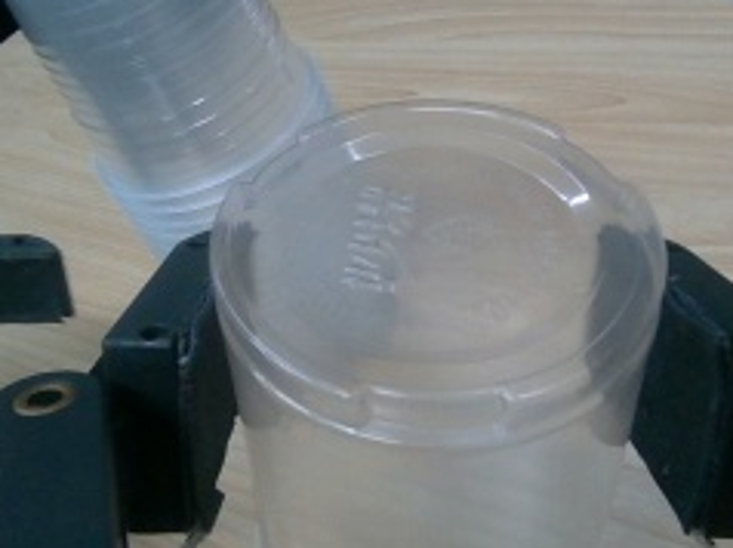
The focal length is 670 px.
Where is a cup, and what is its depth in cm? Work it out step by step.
Position in the image: (441, 253)
Opposite edges: (232, 358), (645, 358)
Apparent span = 645 - 232 = 413 px
Real span ≈ 4.7 cm
Distance from the camera = focal length · real span / apparent span = 670 · 4.7 / 413 = 7.6 cm
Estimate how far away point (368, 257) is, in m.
0.083
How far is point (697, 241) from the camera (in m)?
0.223
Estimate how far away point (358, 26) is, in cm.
39.7
